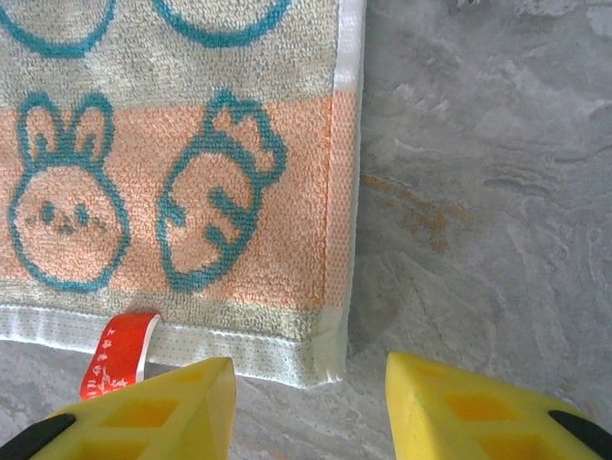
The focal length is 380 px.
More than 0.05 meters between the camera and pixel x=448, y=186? Yes
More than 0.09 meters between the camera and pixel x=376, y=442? Yes
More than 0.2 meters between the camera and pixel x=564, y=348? No
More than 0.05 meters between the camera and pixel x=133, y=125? Yes
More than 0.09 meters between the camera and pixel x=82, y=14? Yes
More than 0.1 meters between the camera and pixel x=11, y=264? Yes
